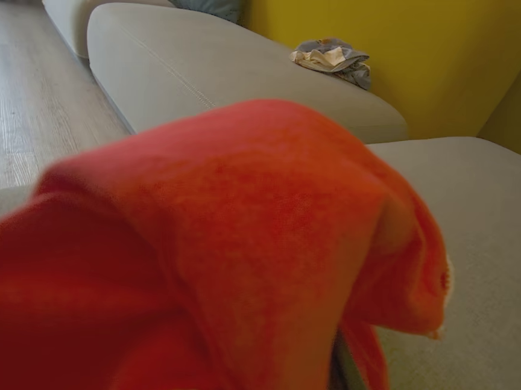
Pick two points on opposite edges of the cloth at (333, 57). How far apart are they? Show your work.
Physical span ≈ 17.2 cm
Edges: (300, 45), (369, 70)
Span in pixels = √((369 − 300)² + (70 − 45)²) = 73 px
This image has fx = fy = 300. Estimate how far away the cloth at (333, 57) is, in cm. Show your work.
Depth = focal length × physical span / span in pixels = 300 × 17.2 / 73 = 70.7 cm
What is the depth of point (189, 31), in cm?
80.1
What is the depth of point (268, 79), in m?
0.586
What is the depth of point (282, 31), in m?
1.012
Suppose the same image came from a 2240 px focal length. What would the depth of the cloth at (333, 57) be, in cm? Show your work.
Depth = focal length × physical span / span in pixels = 2240 × 17.2 / 73 = 527.8 cm
